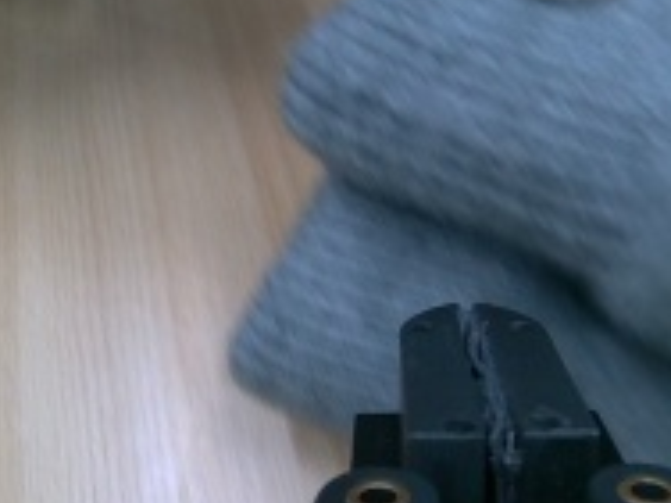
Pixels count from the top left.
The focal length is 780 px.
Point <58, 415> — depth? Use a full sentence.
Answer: From the viewpoint of this photo, point <58, 415> is 6.4 inches away.
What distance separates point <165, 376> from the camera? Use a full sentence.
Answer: The camera is separated from point <165, 376> by 6.5 inches.
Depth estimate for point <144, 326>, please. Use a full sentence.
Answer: From the viewpoint of this photo, point <144, 326> is 6.9 inches away.
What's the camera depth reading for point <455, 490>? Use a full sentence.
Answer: The scene depth at point <455, 490> is 3.0 inches.
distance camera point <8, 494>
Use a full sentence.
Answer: In this image, the depth of point <8, 494> is roughly 6.0 inches.
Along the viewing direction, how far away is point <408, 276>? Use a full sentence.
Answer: The distance from the camera to point <408, 276> is 5.3 inches.
